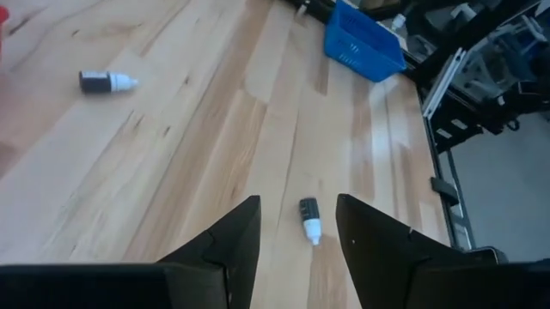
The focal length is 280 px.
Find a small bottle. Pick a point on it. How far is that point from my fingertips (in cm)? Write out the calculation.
Where the fingertips would meet: at (302, 205), depth ≈ 11.0 cm
Small bottle: at (308, 202), depth ≈ 30.1 cm
Forward = object depth - fingertip depth = 30.1 - 11.0 = 19.1 cm
Right of the fingertips ≈ 2.4 cm
Down from the fingertips ≈ 3.1 cm
Distance = √(forward² + right² + down²) = √(19.1² + 2.4² + 3.1²) = 19.5 cm
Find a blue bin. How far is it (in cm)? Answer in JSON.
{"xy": [362, 45], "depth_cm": 47.6}
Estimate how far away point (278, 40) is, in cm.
46.0
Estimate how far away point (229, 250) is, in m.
0.063
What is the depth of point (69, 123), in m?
0.240
